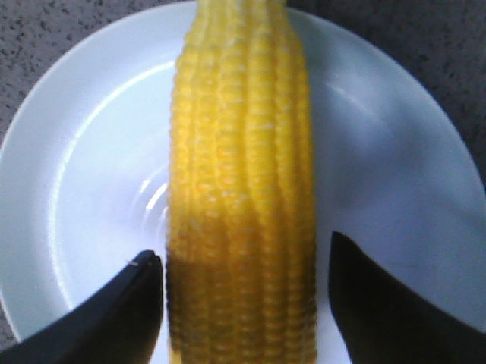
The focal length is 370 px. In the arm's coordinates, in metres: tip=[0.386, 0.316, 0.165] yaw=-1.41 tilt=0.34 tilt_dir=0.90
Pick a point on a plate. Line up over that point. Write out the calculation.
Plate: at (85, 152)
Going straight down, the gripper lands at: (250, 275)
Offset right in the picture ~ -0.075 m
Offset up in the picture ~ 0.038 m
Picture right, in the arm's axes = (cos(yaw), sin(yaw)) = (cos(-1.41), sin(-1.41)) = (0.160, -0.987)
Picture up, in the arm's axes = (-sin(yaw), cos(yaw)) = (0.987, 0.160)
Move = offset right * picture right + offset up * picture up = -0.075 * (0.160, -0.987) + 0.038 * (0.987, 0.160) = (0.026, 0.080) m
New position = tip + move = (0.386, 0.316) + (0.026, 0.080) = (0.412, 0.396) m
Length of the move = sqrt(0.026**2 + 0.080**2) = 0.084 m
Lined up to begin with (within 0.02 m)? 0.084 >= 0.02, so no
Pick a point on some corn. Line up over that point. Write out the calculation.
Corn: at (241, 229)
Going straight down, the gripper lands at: (250, 275)
Offset right in the picture ~ 0.002 m
Offset up in the picture ~ 0.019 m
Picture right, in the arm's axes = (cos(yaw), sin(yaw)) = (cos(-1.41), sin(-1.41)) = (0.160, -0.987)
Picture up, in the arm's axes = (-sin(yaw), cos(yaw)) = (0.987, 0.160)
Move = offset right * picture right + offset up * picture up = 0.002 * (0.160, -0.987) + 0.019 * (0.987, 0.160) = (0.019, 0.001) m
New position = tip + move = (0.386, 0.316) + (0.019, 0.001) = (0.405, 0.317) m
Length of the move = sqrt(0.019**2 + 0.001**2) = 0.019 m
Lined up to begin with (within 0.02 m)? 0.019 < 0.02, so yes
